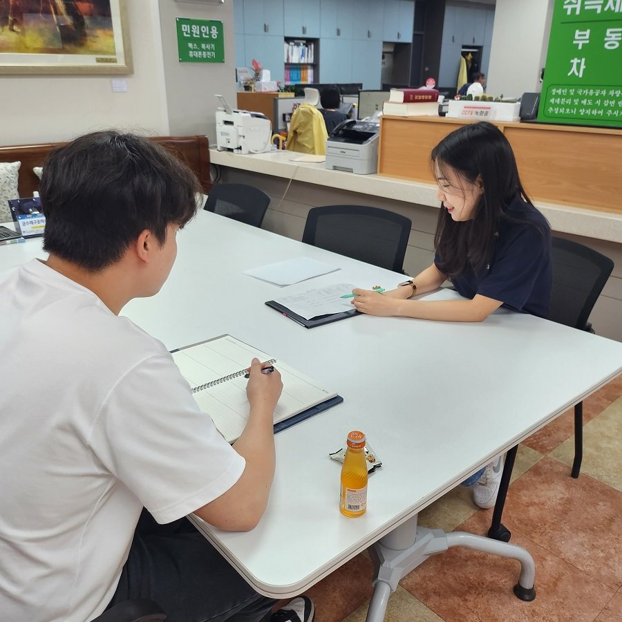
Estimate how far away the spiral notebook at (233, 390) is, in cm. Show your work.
Edges: (229, 443), (336, 393)
True size across the line of sight: about 25.7 cm
Size in the image = sqrt((336 - 229)^2 + (443 - 393)^2) = 118 px
Focal length: about 560 px
Depth = focal length * true size / size in the image = 560 * 25.7 / 118 = 122.0 cm
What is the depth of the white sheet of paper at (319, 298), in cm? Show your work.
Edges: (276, 302), (354, 286)
True size across the line of sight: about 24.3 cm
Size in the image = sqrt((354 - 276)^2 + (302 - 286)^2) = 80 px
Depth = focal length * true size / size in the image = 560 * 24.3 / 80 = 170.1 cm
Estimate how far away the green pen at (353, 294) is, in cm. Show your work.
Edges: (340, 297), (385, 289)
True size across the line of sight: about 14.8 cm
Size in the image = sqrt((385 - 340)^2 + (297 - 289)^2) = 46 px
Depth = focal length * true size / size in the image = 560 * 14.8 / 46 = 180.2 cm
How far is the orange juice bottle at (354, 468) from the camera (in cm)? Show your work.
Edges: (355, 430), (353, 517)
True size across the line of sight: about 13.4 cm
Size in the image = sqrt((355 - 353)^2 + (517 - 430)^2) = 87 px
Depth = focal length * true size / size in the image = 560 * 13.4 / 87 = 86.3 cm
